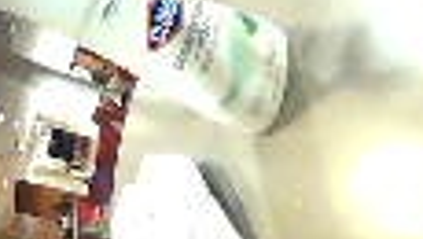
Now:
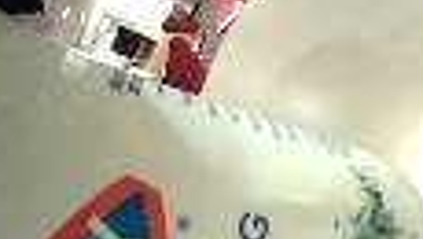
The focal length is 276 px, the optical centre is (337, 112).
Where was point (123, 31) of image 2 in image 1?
[57, 133]
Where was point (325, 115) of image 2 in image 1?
[166, 124]
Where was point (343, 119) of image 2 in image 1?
[171, 121]
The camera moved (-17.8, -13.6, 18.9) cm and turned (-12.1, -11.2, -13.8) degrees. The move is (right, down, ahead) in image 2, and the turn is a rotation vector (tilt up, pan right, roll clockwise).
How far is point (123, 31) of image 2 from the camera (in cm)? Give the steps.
In image 1: (57, 133)
Lens distortion: too large to triangulate
Estimated depth ≈ 446.4 cm
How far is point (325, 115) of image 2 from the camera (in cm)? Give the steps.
In image 1: (166, 124)
Lens distortion: too large to triangulate
Estimated depth ≈ 27.1 cm
